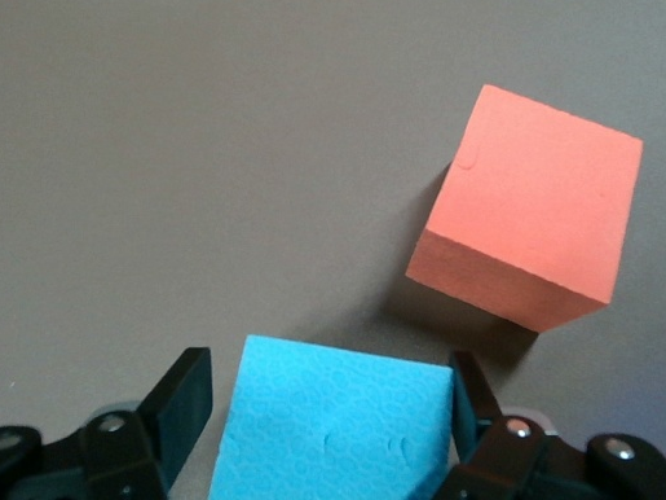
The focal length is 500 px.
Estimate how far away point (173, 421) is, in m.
0.125
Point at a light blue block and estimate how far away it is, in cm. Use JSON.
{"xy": [329, 422], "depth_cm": 13.1}
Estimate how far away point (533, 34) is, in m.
0.269
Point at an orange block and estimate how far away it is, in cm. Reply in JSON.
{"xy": [521, 240], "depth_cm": 15.7}
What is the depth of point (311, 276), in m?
0.211
